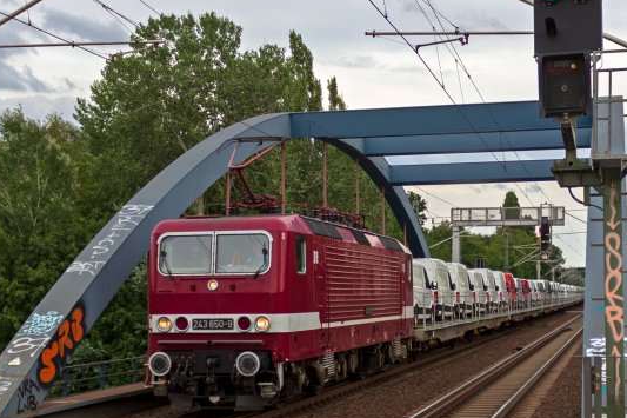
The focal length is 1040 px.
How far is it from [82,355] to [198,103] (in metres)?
10.2

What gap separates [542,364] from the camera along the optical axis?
101ft

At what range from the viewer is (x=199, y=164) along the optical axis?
21789 mm

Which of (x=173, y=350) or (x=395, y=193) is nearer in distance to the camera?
(x=173, y=350)

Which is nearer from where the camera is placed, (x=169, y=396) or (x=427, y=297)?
(x=169, y=396)

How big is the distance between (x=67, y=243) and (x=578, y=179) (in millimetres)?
26435

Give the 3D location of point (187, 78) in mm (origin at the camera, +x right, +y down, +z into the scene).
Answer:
(-4594, -4736, 38062)

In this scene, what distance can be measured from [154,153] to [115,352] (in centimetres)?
785

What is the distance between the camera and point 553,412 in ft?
60.2

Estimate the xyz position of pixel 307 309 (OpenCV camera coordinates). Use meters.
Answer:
(-0.10, 1.73, 17.77)

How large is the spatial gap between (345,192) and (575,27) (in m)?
36.5

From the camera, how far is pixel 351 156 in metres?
35.0

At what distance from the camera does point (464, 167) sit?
4170 cm

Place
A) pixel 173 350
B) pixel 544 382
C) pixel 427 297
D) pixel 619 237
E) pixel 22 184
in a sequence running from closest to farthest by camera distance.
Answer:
pixel 619 237 < pixel 173 350 < pixel 544 382 < pixel 427 297 < pixel 22 184

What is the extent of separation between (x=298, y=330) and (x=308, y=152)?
25952 millimetres

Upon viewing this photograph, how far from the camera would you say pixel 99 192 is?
131 ft

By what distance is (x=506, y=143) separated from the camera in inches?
1324

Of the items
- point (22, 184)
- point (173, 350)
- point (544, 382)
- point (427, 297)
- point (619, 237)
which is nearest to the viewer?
point (619, 237)

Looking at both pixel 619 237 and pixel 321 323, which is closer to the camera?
pixel 619 237

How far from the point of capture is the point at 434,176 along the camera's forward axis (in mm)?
41698

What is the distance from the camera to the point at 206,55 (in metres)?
39.1

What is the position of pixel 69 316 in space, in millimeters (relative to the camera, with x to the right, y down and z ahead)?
(-3955, 1741, 16686)

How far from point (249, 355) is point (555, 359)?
18.6m
